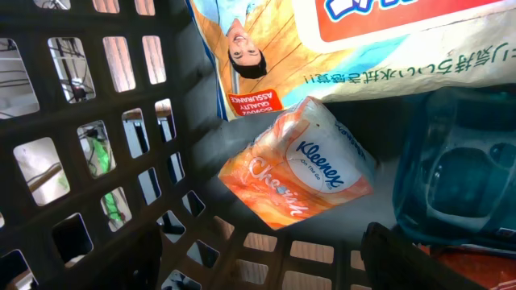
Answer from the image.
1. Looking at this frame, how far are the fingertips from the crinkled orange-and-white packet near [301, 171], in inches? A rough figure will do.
Roughly 2 in.
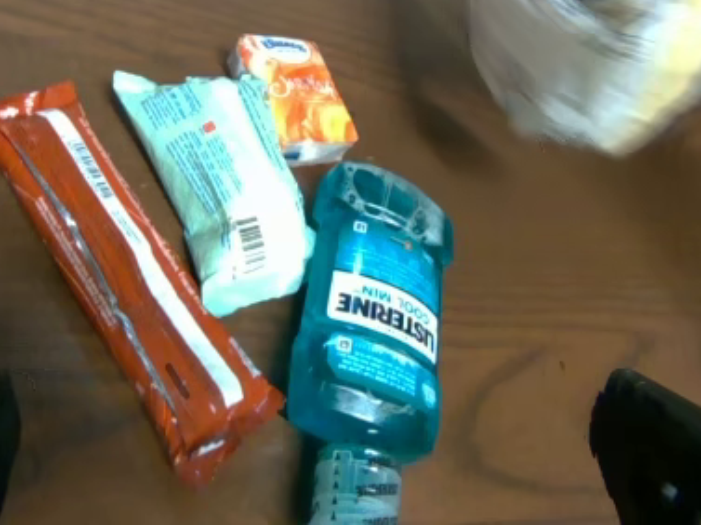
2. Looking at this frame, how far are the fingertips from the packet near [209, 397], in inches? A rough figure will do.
Roughly 6 in.
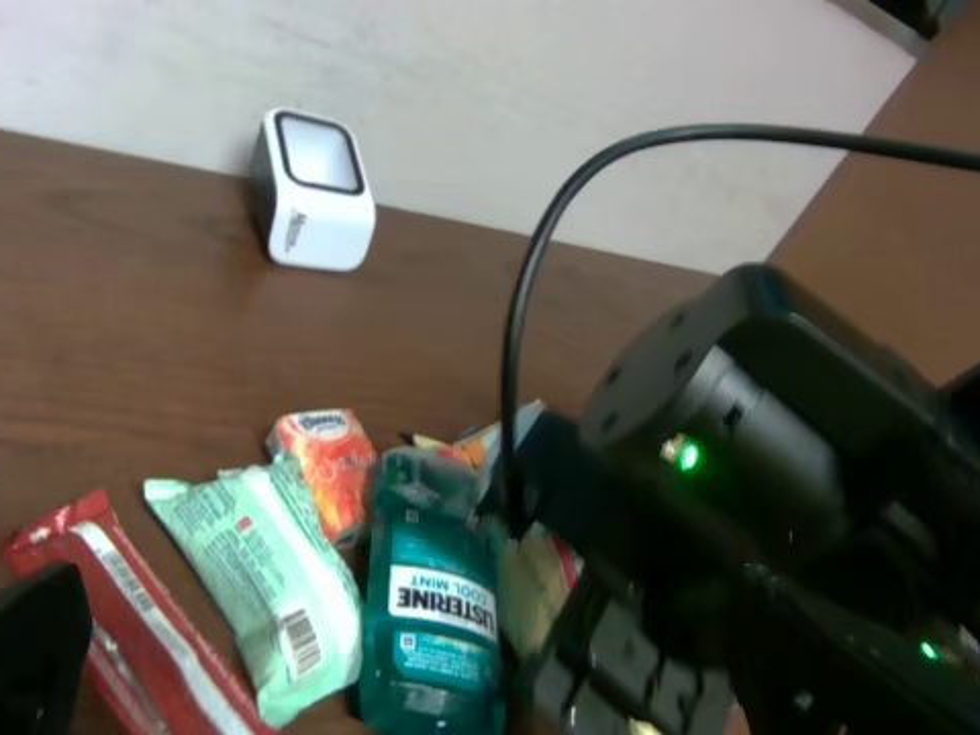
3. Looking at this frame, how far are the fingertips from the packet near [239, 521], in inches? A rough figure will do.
Roughly 8 in.
